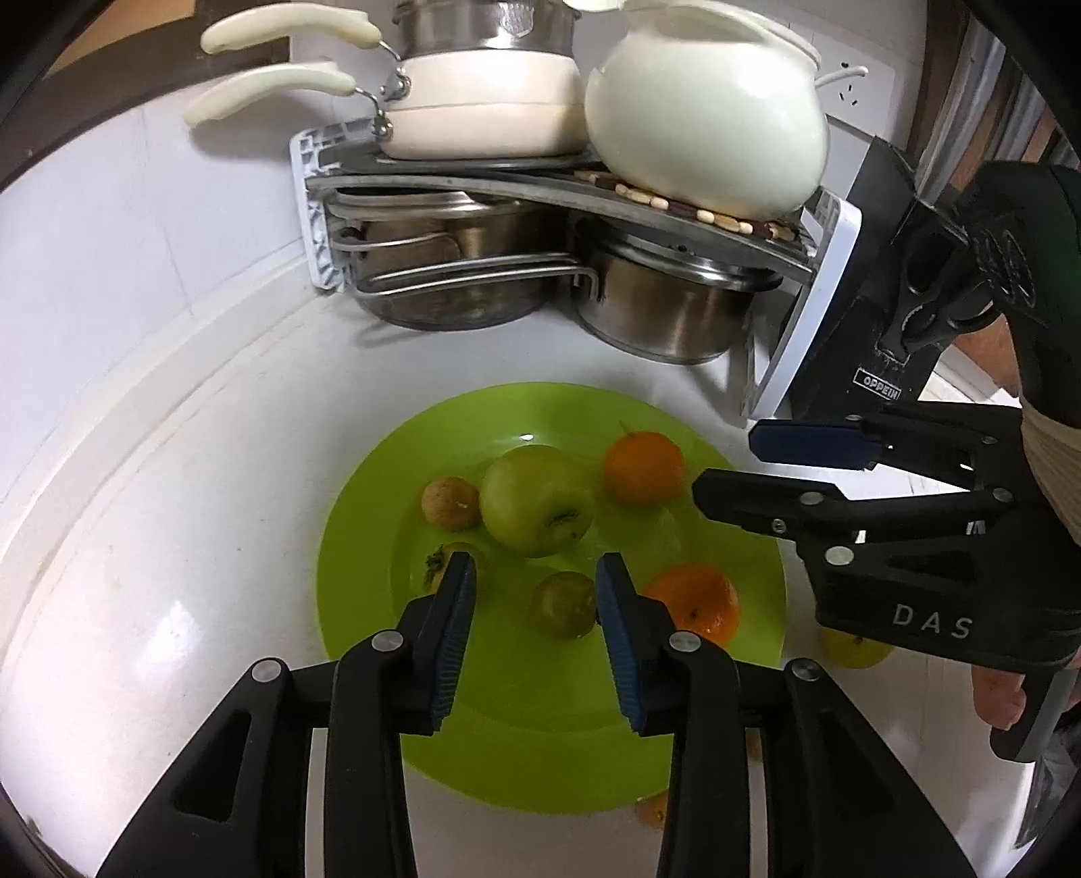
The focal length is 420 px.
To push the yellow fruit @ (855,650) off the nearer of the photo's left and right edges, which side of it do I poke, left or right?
Left

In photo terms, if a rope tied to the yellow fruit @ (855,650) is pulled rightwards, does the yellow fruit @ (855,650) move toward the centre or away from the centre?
Away from the centre

